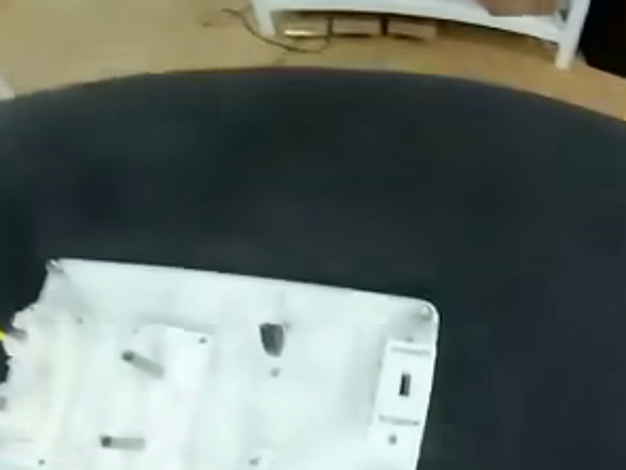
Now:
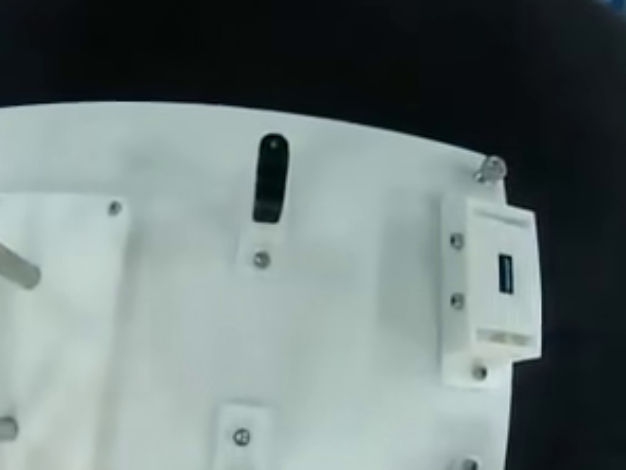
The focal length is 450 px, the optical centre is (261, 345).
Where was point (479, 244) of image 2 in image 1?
[389, 368]
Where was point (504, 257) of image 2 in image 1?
[406, 375]
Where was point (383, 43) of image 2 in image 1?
[371, 219]
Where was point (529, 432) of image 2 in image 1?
out of view
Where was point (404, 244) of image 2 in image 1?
[355, 364]
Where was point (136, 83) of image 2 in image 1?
[218, 256]
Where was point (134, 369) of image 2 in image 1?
[207, 423]
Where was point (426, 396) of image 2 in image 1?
[357, 451]
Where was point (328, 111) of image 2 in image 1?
[327, 278]
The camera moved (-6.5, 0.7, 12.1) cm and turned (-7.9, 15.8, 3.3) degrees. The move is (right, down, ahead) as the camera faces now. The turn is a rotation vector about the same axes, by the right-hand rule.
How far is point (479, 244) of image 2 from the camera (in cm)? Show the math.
In image 1: (389, 368)
Lens distortion: too large to triangulate
Depth ≈ 12.0 cm
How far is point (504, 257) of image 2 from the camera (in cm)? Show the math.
In image 1: (406, 375)
Lens distortion: too large to triangulate
Depth ≈ 11.9 cm
